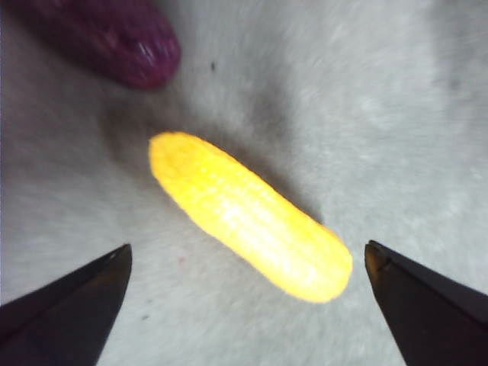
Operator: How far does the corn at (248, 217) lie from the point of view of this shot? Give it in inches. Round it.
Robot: Maybe 7 inches.
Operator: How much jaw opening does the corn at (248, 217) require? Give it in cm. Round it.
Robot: Around 4 centimetres across.
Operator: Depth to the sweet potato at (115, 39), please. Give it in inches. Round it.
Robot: Roughly 6 inches from the viewpoint.
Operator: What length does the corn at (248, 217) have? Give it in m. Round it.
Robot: Approximately 0.13 metres.
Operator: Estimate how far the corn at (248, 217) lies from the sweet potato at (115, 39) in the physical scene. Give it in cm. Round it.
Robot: They're about 10 centimetres apart.
